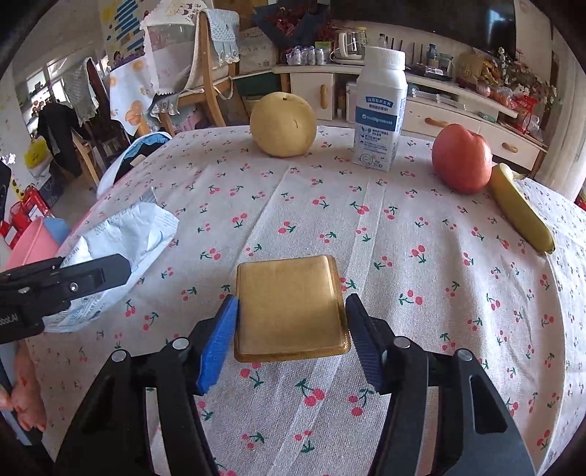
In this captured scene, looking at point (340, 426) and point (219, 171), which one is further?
point (219, 171)

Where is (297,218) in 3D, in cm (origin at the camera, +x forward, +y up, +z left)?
(19.1, 2.0, -0.2)

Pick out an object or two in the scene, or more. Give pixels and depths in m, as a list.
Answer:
- gold tray (289,304): 0.115 m

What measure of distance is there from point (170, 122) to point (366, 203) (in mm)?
1498

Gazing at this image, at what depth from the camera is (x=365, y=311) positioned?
0.318 ft

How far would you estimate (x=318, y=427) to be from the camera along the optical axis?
9.2 cm

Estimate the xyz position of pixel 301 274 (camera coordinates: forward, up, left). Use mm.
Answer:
(125, -18, -4)

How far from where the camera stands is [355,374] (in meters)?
0.11

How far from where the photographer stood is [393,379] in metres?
0.06

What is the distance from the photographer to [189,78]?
88.3cm

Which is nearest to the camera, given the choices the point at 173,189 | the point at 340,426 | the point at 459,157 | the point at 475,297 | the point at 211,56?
the point at 340,426

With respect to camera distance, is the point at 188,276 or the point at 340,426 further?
the point at 188,276

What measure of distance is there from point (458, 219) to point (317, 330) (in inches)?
6.75

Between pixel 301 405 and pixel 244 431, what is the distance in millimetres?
37

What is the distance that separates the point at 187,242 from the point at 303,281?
0.398 feet

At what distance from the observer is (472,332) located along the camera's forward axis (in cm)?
10.9

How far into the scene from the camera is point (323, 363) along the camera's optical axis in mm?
116

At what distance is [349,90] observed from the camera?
943 millimetres
